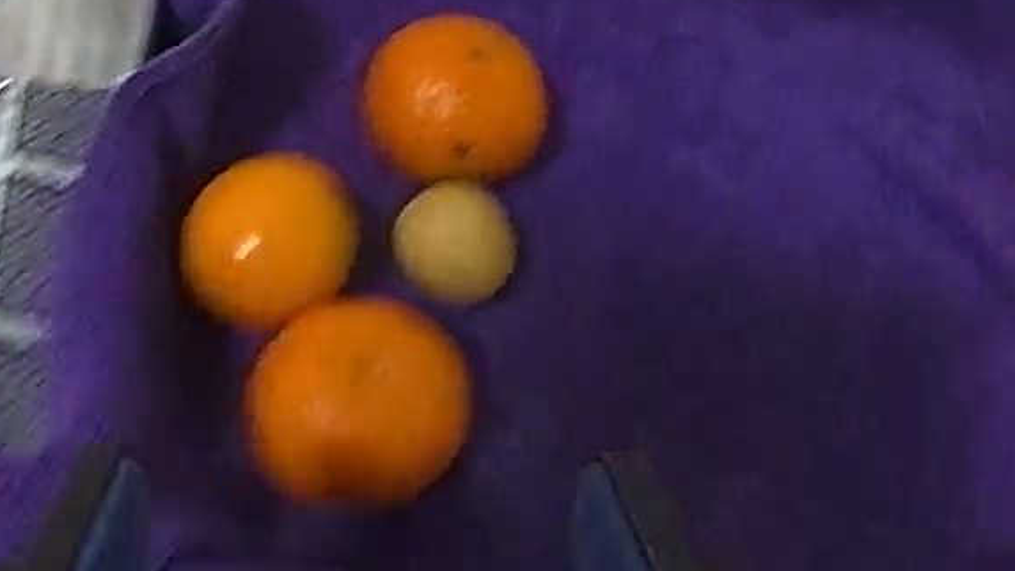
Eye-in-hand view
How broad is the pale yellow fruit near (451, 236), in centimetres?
About 2.4 cm.
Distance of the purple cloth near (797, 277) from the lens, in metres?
About 0.257 m.
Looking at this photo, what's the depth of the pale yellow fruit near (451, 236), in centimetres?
About 22.3 cm.
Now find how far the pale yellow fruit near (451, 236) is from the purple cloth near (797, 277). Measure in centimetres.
About 9.7 cm.
